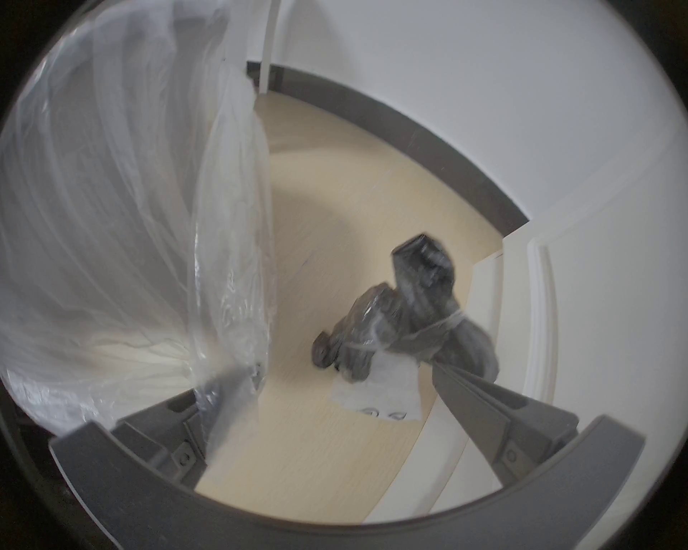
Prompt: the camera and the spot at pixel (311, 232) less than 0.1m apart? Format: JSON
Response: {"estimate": false}

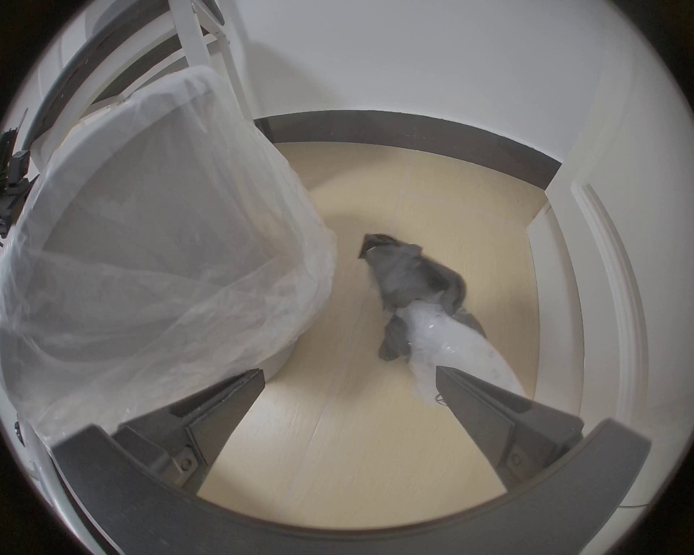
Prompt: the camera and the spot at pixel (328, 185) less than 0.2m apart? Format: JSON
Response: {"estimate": false}

